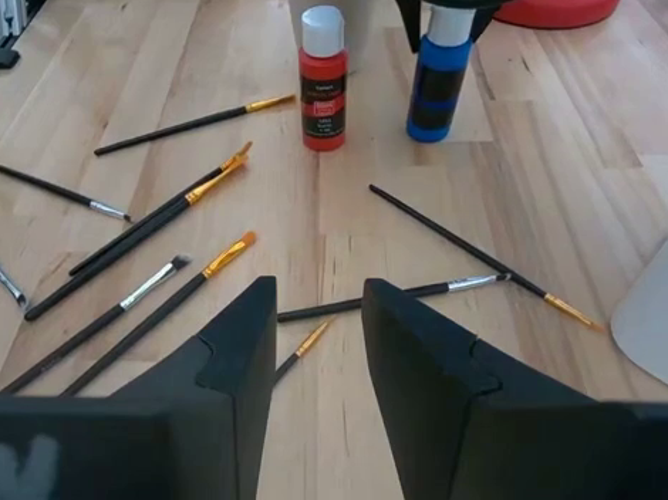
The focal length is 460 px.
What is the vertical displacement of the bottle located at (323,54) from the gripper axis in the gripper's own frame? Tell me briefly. Just 6.8 cm up.
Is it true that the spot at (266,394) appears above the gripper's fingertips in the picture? No.
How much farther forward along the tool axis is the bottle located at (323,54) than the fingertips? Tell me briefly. Roughly 22.7 cm.
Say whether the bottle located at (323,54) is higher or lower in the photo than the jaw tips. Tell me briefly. In the photo, the bottle located at (323,54) appears higher than the jaw tips.
